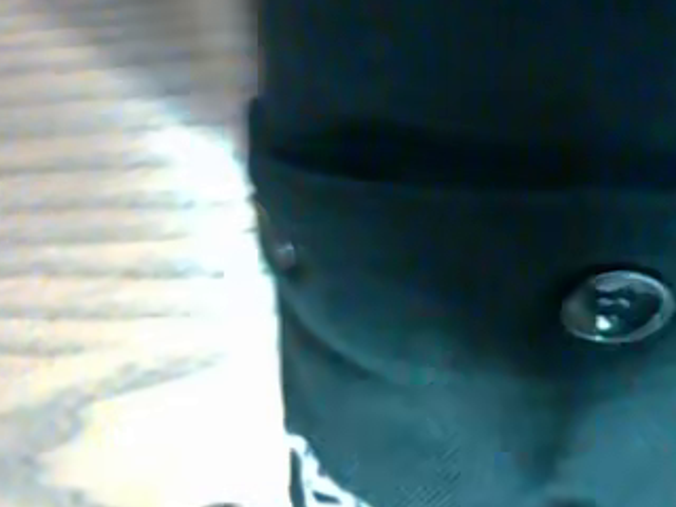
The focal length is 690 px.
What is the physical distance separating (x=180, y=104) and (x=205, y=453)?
8.6 centimetres

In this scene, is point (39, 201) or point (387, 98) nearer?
point (387, 98)

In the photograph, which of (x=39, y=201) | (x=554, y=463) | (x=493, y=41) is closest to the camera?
(x=493, y=41)

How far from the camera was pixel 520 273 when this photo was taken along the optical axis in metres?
0.095

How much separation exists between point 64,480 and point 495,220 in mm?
134

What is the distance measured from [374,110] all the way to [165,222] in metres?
0.057

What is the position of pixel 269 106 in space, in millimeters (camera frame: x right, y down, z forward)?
(-9, -20, 98)

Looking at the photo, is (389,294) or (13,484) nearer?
(389,294)

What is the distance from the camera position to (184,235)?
0.135 m

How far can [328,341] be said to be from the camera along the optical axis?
10.7cm

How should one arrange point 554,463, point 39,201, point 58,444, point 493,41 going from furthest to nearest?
point 58,444 > point 39,201 > point 554,463 > point 493,41

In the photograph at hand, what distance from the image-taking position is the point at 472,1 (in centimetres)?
8.6

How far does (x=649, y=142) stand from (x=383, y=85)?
36 millimetres

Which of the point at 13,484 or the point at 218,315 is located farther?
the point at 13,484

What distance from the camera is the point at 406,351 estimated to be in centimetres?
10.2

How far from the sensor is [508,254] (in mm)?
93

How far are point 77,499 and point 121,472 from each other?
0.016m

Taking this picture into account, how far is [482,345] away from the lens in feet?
0.328

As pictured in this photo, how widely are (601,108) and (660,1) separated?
0.047 ft

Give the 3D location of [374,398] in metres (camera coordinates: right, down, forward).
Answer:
(0.006, 0.023, 0.110)

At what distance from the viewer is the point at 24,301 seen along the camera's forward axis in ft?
0.473

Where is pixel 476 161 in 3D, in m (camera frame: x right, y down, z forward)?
(0.019, -0.012, 0.092)

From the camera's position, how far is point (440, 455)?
11.1 centimetres
